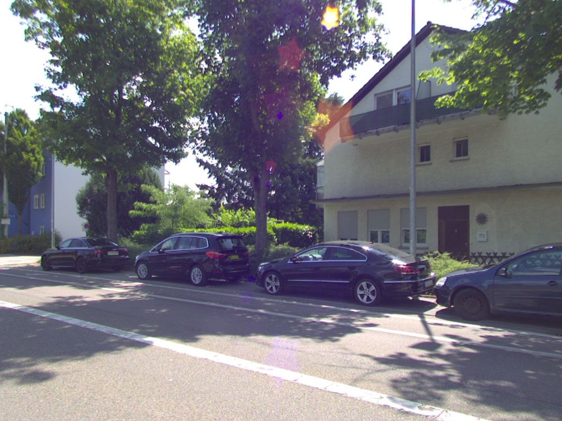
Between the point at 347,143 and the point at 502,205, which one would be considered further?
the point at 347,143

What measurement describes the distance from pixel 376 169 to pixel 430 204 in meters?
3.20

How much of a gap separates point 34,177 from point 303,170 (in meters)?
21.4

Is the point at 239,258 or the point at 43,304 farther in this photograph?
the point at 239,258

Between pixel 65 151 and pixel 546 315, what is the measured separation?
66.8ft

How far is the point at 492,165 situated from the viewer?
17998mm

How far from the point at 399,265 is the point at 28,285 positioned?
10.4 metres

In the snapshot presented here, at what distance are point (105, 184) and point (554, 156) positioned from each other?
2356 cm

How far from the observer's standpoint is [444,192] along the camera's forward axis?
18.0 metres

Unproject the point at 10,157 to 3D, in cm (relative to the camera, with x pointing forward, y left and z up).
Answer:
(3271, 2033, 387)

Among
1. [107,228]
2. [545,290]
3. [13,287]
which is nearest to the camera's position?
[545,290]

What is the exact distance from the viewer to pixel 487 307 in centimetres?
863

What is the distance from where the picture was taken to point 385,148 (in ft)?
70.2

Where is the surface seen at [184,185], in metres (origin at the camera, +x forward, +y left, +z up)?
(25.90, 5.62, 1.43)

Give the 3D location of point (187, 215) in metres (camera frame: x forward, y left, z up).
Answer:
(26.69, 5.63, -0.33)

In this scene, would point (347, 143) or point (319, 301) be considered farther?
point (347, 143)

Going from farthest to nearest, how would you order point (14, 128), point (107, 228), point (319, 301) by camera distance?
point (14, 128) > point (107, 228) > point (319, 301)

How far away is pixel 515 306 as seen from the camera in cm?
817

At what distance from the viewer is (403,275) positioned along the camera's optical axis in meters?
9.76

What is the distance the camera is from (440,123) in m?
18.3

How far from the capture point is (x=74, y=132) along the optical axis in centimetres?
2075

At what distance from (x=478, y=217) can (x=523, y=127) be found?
141 inches

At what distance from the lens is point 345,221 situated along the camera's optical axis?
75.3 feet
